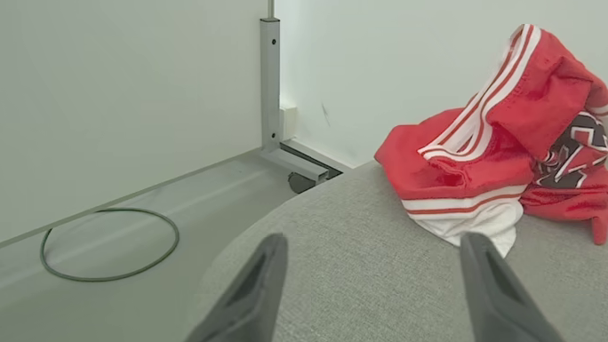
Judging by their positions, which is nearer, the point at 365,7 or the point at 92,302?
the point at 92,302

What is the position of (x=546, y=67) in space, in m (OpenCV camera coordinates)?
(0.188, -0.082, 0.324)

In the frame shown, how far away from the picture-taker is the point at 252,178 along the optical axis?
1.185 meters

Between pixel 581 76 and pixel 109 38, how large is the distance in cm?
71.3

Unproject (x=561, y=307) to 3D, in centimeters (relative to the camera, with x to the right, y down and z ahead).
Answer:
(17.3, 9.1, 25.9)

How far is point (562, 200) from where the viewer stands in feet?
1.099

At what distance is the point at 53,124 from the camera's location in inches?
29.85

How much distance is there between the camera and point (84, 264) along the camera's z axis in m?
0.832

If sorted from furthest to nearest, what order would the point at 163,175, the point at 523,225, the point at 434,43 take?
the point at 163,175 > the point at 434,43 > the point at 523,225

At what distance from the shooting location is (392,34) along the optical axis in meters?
0.907

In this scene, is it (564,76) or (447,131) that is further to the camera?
(447,131)

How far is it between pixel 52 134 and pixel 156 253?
27.0 centimetres

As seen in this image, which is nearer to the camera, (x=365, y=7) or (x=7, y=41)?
(x=7, y=41)

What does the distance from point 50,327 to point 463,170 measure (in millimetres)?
676

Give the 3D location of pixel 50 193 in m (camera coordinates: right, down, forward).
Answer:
(-0.420, 0.041, 0.782)

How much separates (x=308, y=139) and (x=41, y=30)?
1.987 ft

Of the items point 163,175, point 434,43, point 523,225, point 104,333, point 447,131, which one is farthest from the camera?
point 163,175

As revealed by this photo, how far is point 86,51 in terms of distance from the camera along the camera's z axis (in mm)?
762

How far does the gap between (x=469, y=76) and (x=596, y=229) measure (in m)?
0.551

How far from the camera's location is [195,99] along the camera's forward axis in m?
0.933

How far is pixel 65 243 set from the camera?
2.893ft

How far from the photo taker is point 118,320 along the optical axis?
0.708 m

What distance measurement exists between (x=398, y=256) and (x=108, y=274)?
2.154ft
